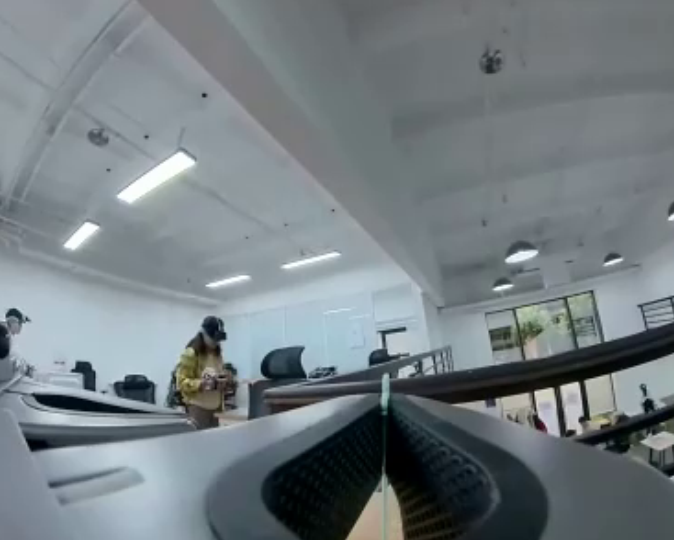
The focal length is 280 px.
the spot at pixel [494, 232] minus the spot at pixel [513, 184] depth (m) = 1.65
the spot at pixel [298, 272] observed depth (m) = 6.80
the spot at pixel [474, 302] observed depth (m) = 6.39
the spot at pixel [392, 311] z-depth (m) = 5.86
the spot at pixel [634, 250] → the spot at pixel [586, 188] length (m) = 2.38
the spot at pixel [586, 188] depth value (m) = 4.16
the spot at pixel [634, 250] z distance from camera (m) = 4.36
